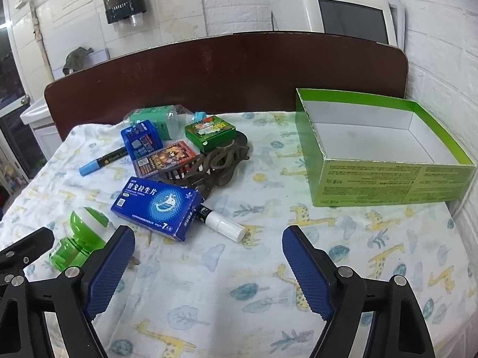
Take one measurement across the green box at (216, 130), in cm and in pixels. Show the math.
Real size: about 6.5 cm
Opposite edges: (190, 141), (231, 124)
Size in the image = sqrt((231 - 190)^2 + (141 - 124)^2) = 44 px
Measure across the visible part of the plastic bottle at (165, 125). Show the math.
Real size: about 6.0 cm
Opposite edges: (164, 105), (166, 140)
Size in the image = sqrt((166 - 164)^2 + (140 - 105)^2) = 35 px
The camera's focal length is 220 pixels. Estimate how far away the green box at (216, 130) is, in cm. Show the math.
Distance from the camera = focal length * real size / size in the image = 220 * 6.5 / 44 = 32.5 cm
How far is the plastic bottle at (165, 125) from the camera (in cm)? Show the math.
Distance from the camera = focal length * real size / size in the image = 220 * 6.0 / 35 = 37.7 cm
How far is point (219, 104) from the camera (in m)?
0.38
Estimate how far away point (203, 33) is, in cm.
72.6
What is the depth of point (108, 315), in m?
0.15
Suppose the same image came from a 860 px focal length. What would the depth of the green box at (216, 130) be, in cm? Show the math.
Distance from the camera = focal length * real size / size in the image = 860 * 6.5 / 44 = 127.0 cm
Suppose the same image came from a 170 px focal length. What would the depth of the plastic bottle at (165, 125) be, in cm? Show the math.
Distance from the camera = focal length * real size / size in the image = 170 * 6.0 / 35 = 29.1 cm
